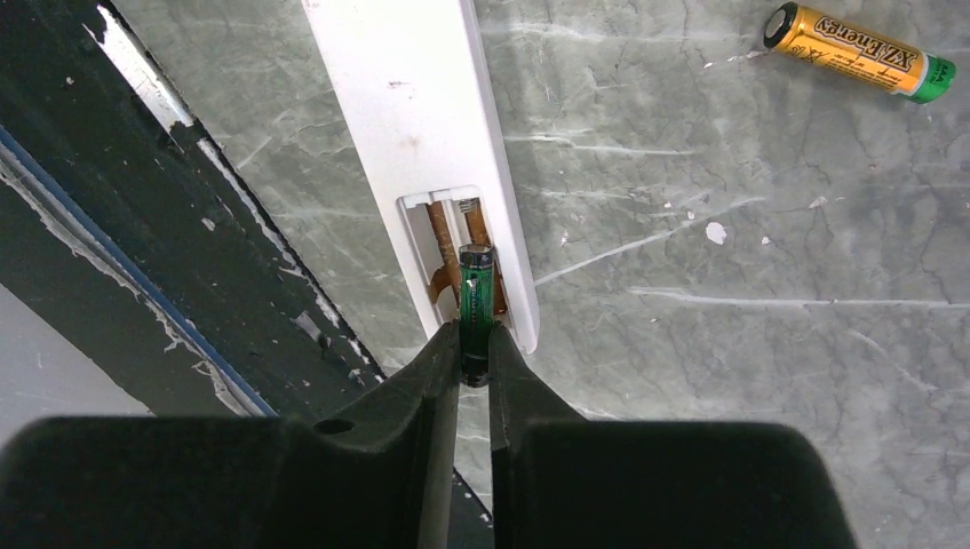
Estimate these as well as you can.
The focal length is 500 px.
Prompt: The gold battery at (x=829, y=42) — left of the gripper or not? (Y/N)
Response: N

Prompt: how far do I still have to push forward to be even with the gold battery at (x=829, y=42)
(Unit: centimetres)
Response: 3.1 cm

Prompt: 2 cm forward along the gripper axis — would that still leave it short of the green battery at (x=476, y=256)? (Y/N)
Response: N

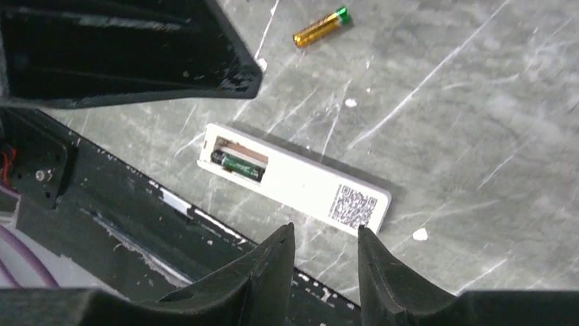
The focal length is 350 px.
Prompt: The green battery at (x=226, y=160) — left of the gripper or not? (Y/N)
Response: Y

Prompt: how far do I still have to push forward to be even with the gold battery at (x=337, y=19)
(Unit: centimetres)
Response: 16.0 cm

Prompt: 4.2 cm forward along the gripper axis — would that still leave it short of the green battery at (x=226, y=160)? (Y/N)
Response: Y

